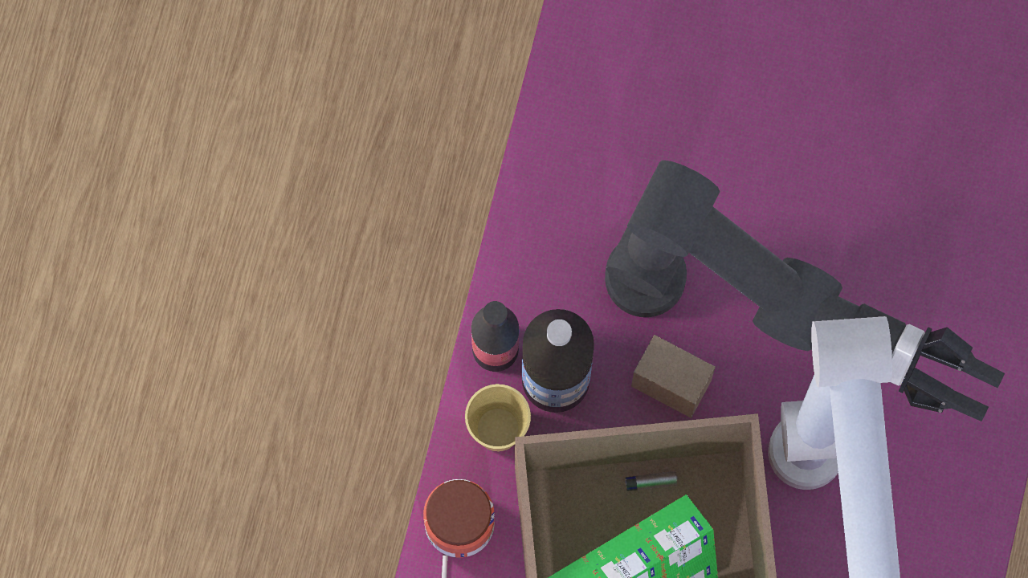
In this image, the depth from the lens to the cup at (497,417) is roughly 484 centimeters.
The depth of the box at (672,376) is 476 centimeters.
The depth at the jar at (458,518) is 472 centimeters.
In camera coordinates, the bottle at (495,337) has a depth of 470 centimeters.
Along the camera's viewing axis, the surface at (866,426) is 419 centimeters out.
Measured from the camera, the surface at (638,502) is 482 centimeters away.
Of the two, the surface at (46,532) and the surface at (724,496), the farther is the surface at (46,532).
